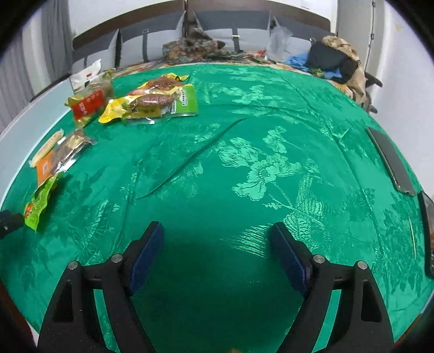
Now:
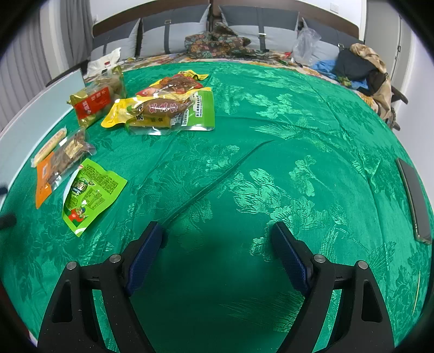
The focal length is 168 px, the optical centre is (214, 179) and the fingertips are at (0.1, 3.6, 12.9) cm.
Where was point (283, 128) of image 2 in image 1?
[256, 109]
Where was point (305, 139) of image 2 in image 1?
[275, 115]
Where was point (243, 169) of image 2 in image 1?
[225, 138]
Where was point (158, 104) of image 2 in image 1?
[150, 98]
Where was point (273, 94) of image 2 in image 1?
[247, 86]
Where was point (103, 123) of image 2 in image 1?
[100, 119]
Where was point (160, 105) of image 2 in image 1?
[152, 98]
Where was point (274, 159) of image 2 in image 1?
[250, 130]
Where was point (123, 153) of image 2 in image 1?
[122, 140]
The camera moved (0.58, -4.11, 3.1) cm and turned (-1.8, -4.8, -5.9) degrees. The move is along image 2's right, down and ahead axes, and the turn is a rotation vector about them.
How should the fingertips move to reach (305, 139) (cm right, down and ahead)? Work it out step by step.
Same point in image 1: (275, 115)
Lens distortion: too large to triangulate
Depth ≈ 18.4 cm
Right of the camera ≈ 11.5 cm
Down from the camera ≈ -5.1 cm
From the fingertips = (right, down, depth) − fingertips = (11.5, -5.1, 18.4) − (0.1, 3.6, 12.9) = (11.4, -8.7, 5.5) cm
Would the fingertips close on that exact spot? no
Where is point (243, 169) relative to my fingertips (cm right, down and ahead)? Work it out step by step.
Same point in image 1: (225, 138)
Lens distortion: small
With the camera's turn undone = (225, 138) rotated by (1.8, 4.8, 5.9) degrees = (244, 134)
Shift in y = 134 − 169 = -35 px
Pixels from centre = 134 − 179 = -45 px
Depth = (focal length × move down − pixels from centre × move ahead) / shift = (168 × (-4.11) − (-45) × 3.1) / (-35) = (-690.48 − (-139.5)) / (-35) = -550.98 / (-35) = 15.7 cm
Right of the camera = (x − centre x) × depth / focal length = (243 − 214) × 15.7 / 168 = 2.7 cm
Down from the camera = (y − centre y) × depth / focal length = (169 − 179) × 15.7 / 168 = -0.9 cm
From the fingertips = (right, down, depth) − fingertips = (2.7, -0.9, 15.7) − (0.1, 3.6, 12.9) = (2.6, -4.5, 2.8) cm
Would the fingertips close on that exact spot? no
